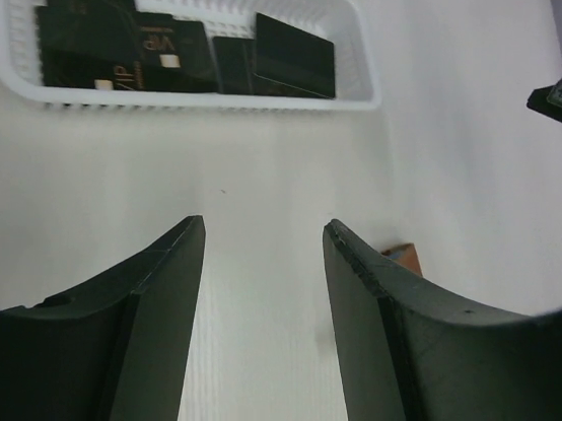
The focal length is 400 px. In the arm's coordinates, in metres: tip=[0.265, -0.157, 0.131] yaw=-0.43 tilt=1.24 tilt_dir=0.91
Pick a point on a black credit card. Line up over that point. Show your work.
Black credit card: at (295, 58)
Going straight down, the gripper lands at: (158, 255)
Error right in the image ≈ 0.096 m
Error up in the image ≈ 0.163 m
Image right, in the arm's axes = (cos(yaw), sin(yaw)) = (cos(-0.43), sin(-0.43)) = (0.909, -0.417)
Image up, in the arm's axes = (-sin(yaw), cos(yaw)) = (0.417, 0.909)
Move = error right * image right + error up * image up = 0.096 * (0.909, -0.417) + 0.163 * (0.417, 0.909) = (0.155, 0.108) m
Goal = tip + move = (0.265, -0.157) + (0.155, 0.108) = (0.420, -0.049) m
Distance to move = sqrt(0.155^2 + 0.108^2) = 0.189 m
Already lined up (within 0.02 m)? 0.189 >= 0.02, so no
